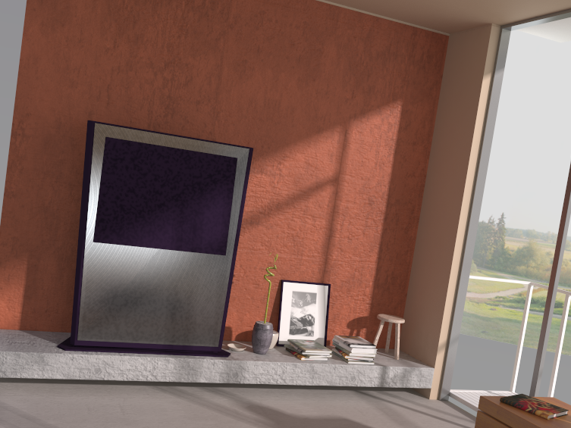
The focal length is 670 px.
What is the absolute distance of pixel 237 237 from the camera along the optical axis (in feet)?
16.6

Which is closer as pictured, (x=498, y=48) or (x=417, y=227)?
(x=498, y=48)

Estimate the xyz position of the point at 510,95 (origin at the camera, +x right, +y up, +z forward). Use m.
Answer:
(7.17, 3.78, 21.57)

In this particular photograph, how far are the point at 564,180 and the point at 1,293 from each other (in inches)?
769

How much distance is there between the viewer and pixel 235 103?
5379 millimetres

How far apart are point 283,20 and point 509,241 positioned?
17771 mm

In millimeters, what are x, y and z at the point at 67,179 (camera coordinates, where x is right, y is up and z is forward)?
(-1608, 256, 4950)

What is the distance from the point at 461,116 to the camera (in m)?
5.75

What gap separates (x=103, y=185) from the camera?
4.64 meters

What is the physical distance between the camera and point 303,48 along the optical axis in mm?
5551

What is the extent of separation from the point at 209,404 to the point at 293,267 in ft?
4.79

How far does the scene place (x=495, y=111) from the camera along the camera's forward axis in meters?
5.59

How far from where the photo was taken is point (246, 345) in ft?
17.9

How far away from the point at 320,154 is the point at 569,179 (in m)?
1.97

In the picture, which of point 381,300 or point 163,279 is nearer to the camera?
point 163,279

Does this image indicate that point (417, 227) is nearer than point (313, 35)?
No

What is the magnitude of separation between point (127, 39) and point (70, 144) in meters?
0.89

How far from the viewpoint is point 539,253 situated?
21.3 m

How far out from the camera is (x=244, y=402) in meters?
4.87

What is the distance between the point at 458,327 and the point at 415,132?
5.75 ft

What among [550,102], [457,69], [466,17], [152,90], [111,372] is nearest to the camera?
[111,372]

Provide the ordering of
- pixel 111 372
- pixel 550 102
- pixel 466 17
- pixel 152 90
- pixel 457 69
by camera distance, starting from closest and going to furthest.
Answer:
pixel 111 372, pixel 152 90, pixel 466 17, pixel 457 69, pixel 550 102

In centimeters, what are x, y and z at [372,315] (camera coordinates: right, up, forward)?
(79, -92, 604)
